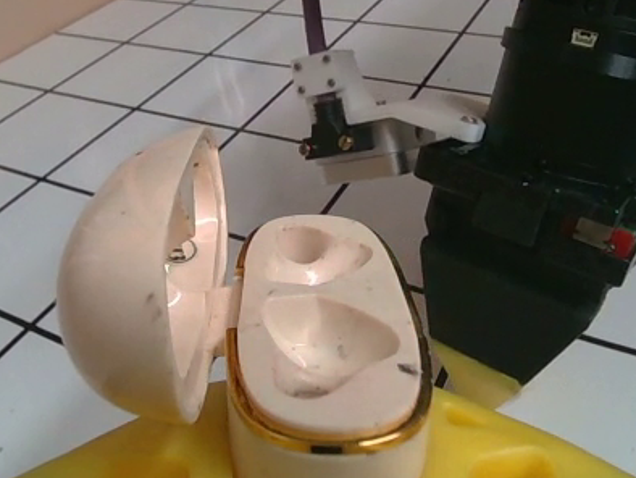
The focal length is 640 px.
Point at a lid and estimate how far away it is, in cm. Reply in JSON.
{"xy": [141, 294], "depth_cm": 5.6}
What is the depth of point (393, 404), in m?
0.061
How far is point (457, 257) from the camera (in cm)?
21.0
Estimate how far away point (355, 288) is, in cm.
8.2
